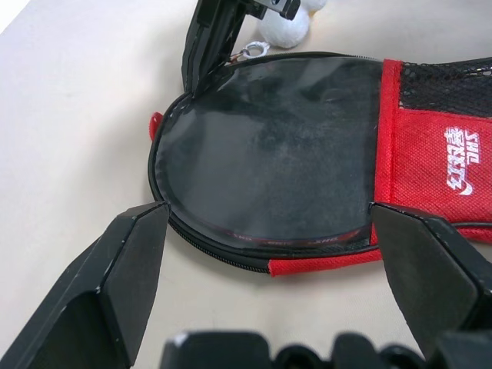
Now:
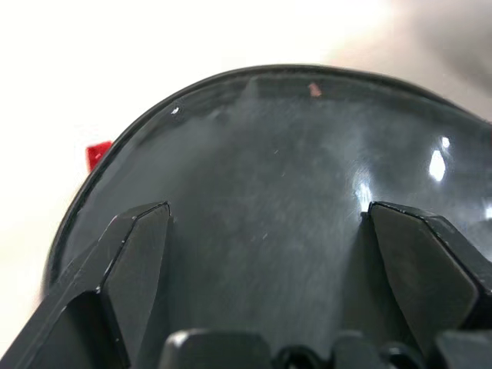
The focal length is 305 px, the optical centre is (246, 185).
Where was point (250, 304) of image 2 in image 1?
[260, 159]
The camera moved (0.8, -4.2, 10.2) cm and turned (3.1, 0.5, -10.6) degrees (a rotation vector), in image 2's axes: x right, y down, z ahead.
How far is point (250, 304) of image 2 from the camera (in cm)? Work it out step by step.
Same point in image 1: (260, 159)
Lens distortion: small
Corrected for the turn = (260, 159) rotated by (-3.1, -0.5, 10.6) degrees = (260, 178)
Shift in y = 178 − 304 = -126 px
Pixels from centre = 178 − 185 = -7 px
Depth = (focal length × move down − pixels from centre × move ahead) ÷ shift = (305 × (-4.2) − (-7) × 10.2) ÷ (-126) = (-1281 − (-71.4)) ÷ (-126) = -1209.6 ÷ (-126) = 9.6 cm
